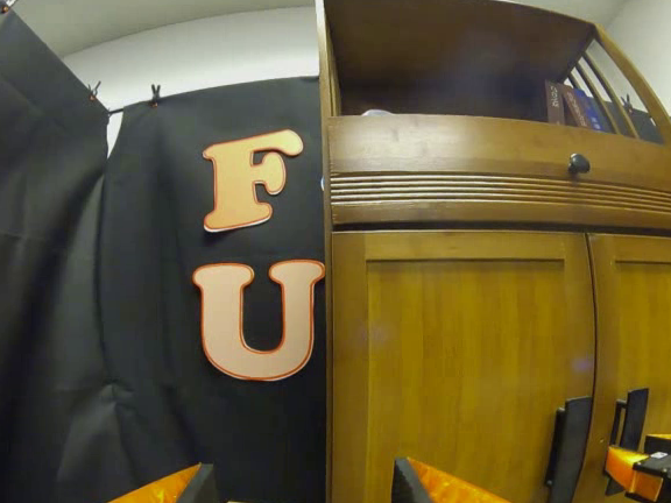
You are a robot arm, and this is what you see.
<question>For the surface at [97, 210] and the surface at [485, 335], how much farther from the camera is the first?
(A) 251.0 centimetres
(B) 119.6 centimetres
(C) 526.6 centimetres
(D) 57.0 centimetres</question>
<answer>D</answer>
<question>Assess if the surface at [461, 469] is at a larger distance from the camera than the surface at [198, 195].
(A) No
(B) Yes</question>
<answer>A</answer>
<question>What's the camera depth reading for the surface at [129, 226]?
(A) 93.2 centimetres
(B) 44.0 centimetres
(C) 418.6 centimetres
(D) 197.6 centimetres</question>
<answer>A</answer>
